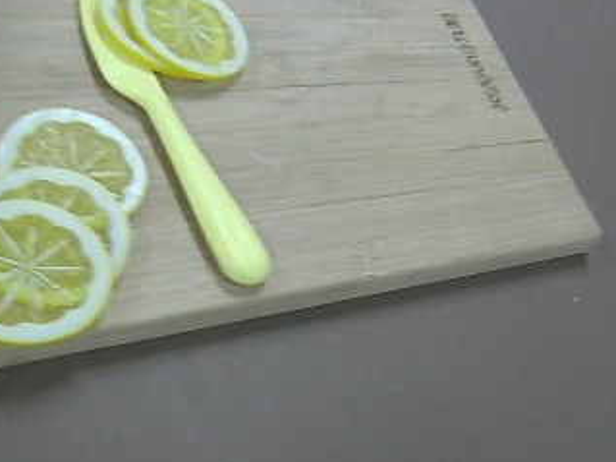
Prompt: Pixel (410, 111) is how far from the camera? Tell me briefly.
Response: It's about 46.8 cm away.

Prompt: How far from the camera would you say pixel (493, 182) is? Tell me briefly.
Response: Looks like 46.0 cm.

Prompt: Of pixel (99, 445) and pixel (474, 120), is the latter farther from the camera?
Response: Yep

